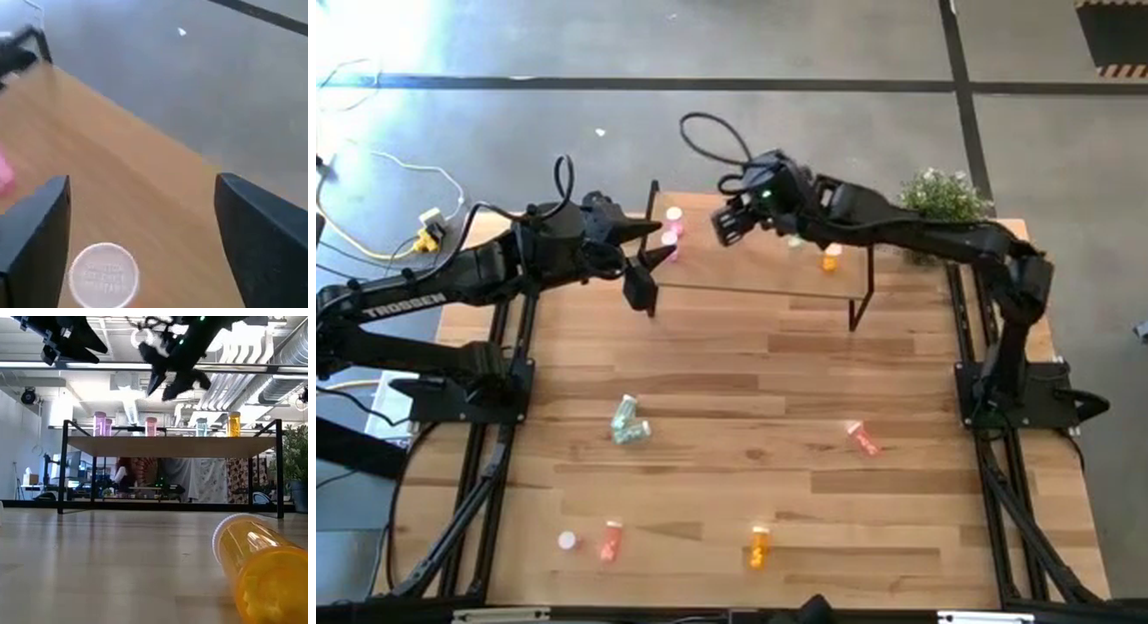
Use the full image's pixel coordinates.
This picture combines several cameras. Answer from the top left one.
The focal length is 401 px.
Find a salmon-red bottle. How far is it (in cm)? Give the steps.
Location: (106, 281)
Opposite edges: (71, 290), (139, 286)
Span in pixels = √((139 - 71)² + (290 - 286)²) = 68 px
Actual span ≈ 2.5 cm
Distance = focal length · actual span / span in pixels = 401 · 2.5 / 68 = 14.7 cm
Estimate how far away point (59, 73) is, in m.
0.295
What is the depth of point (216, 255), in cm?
20.9
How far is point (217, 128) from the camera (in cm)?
140.0
